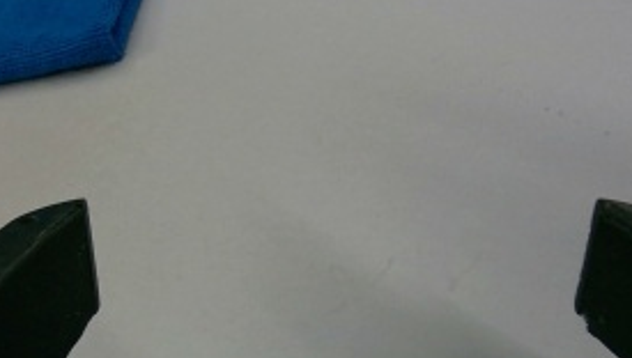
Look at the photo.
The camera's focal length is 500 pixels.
Operator: Looking at this photo, is the cloth at pixel (3, 3) or the surface at (155, 262) farther from where the picture was taken?
Robot: Seen from the camera, of the cloth at pixel (3, 3) and the surface at (155, 262) the further one is the cloth at pixel (3, 3).
Operator: Looking at this photo, is the surface at (267, 331) or the surface at (449, 49) farther from where the picture was taken?
Robot: Seen from the camera, of the surface at (267, 331) and the surface at (449, 49) the further one is the surface at (449, 49).
Operator: Looking at this photo, is the surface at (421, 170) or the surface at (76, 182) farther from where the picture was taken?
Robot: Seen from the camera, of the surface at (421, 170) and the surface at (76, 182) the further one is the surface at (76, 182).
Operator: How far into the scene is the surface at (442, 177), counting from the camera in centimetres?
Robot: The distance from the camera to the surface at (442, 177) is 16.2 centimetres.
Operator: depth of the surface at (104, 246)
Use centimetres.
Robot: The surface at (104, 246) sits 16.9 centimetres from the camera.
Operator: need distance the surface at (449, 49) to the cloth at pixel (3, 3)
Use centimetres.
Robot: The distance from the surface at (449, 49) to the cloth at pixel (3, 3) is 24.0 centimetres.
Operator: Could you work out the distance between the surface at (104, 246) and the surface at (442, 177) in centimetres?
Robot: Going straight from the surface at (104, 246) to the surface at (442, 177) covers 11.6 centimetres.
